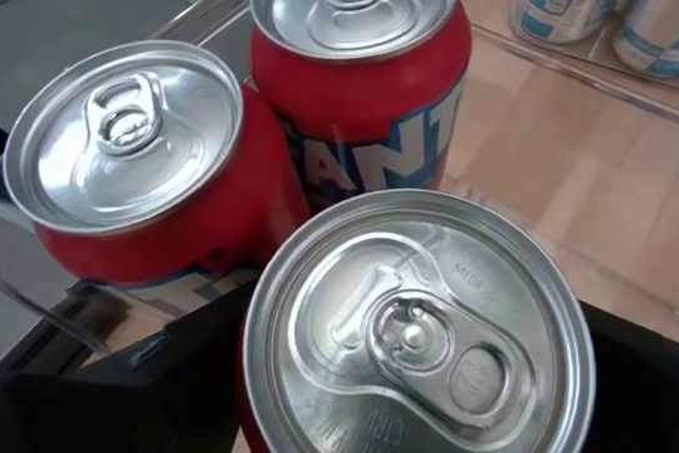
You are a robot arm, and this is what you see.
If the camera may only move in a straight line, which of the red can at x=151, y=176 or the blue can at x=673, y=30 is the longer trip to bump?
the blue can

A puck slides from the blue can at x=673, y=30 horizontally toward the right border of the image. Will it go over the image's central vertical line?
no

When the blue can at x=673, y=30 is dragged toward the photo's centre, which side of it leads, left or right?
left

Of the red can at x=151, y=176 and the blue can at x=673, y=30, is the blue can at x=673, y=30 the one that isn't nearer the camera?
yes

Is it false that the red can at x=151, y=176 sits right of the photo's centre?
yes

